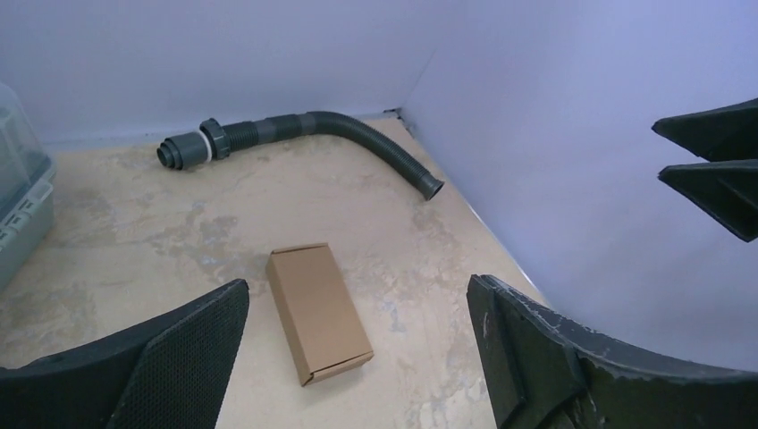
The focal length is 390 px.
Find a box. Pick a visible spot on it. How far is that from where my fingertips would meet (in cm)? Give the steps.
Where the fingertips would meet: pixel (364, 281), depth ≈ 14.8 cm
Box: pixel (330, 346), depth ≈ 49.4 cm
Forward = object depth − fingertip depth = 49.4 − 14.8 = 34.6 cm
Right of the fingertips ≈ -6.3 cm
Down from the fingertips ≈ 14.1 cm
Straight-line distance = √(forward² + right² + down²) = √(34.6² + (-6.3)² + 14.1²) = 37.9 cm
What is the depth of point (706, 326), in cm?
65.4
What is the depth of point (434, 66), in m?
0.936
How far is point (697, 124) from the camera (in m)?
0.364
